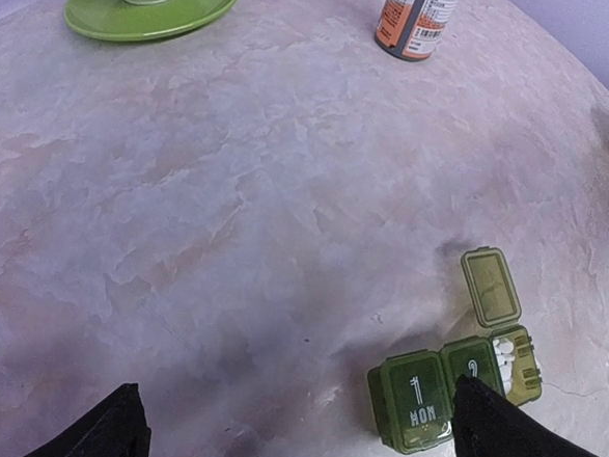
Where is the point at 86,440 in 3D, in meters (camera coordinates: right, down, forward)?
(-0.048, 0.047, 0.062)

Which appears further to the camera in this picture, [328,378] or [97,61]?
[97,61]

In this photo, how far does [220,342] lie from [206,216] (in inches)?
2.46

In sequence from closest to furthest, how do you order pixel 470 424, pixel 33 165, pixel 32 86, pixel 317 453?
pixel 470 424
pixel 317 453
pixel 33 165
pixel 32 86

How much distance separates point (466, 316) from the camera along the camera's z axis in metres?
0.180

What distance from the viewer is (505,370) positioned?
14.7cm

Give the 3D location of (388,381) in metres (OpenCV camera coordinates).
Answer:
(0.034, 0.061, 0.135)

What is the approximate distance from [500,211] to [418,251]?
0.078 meters

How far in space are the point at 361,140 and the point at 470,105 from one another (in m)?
0.120

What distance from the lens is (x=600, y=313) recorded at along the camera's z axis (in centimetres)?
20.0

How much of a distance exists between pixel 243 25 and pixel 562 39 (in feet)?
1.890

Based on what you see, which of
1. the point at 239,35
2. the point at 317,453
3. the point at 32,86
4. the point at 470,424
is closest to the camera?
the point at 470,424

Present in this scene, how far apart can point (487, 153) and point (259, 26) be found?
202 mm

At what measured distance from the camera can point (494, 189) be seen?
22.8cm

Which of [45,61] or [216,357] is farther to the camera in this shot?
[45,61]

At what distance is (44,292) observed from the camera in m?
0.142

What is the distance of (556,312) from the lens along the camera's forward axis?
193 mm

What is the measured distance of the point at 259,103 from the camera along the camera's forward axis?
0.221m

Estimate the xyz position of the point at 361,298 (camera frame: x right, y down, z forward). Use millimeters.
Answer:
(28, 34, 174)

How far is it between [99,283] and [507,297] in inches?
7.97

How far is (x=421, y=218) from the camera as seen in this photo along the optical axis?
203 millimetres

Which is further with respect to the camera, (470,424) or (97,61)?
(97,61)

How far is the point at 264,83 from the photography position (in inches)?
9.07
